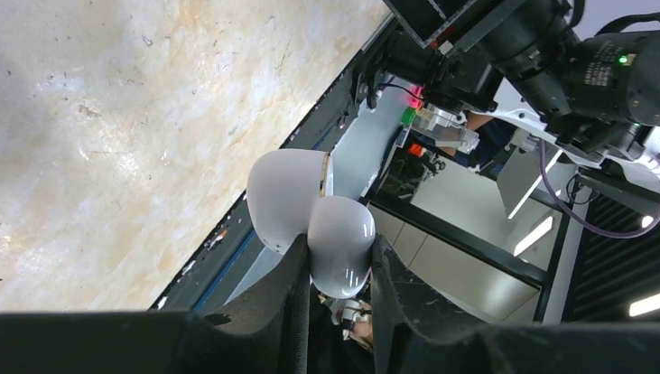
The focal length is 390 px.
How far does the point at [213, 23] lie from the point of view of this shot (centimetres)? Number only.

20.6

Estimate the depth separation of the point at [571, 317] relative to the point at [20, 20]. In centimetres, please. Number only.

367.2

Length of the straight line joining the point at [213, 52] and the point at [544, 115] (centimetres)? Number only.

27.4

What is the distance between the camera and the point at [213, 52] (centimetres)? Number only.

21.7

Which one's nearer, the point at [74, 113] or the point at [544, 290]?

point at [74, 113]

How far back from the lens is the point at [544, 115] (centimetres)? Number only.

33.0

how far the point at [544, 290] from the point at [571, 317]
In centimetres, please. Number only.

37.9

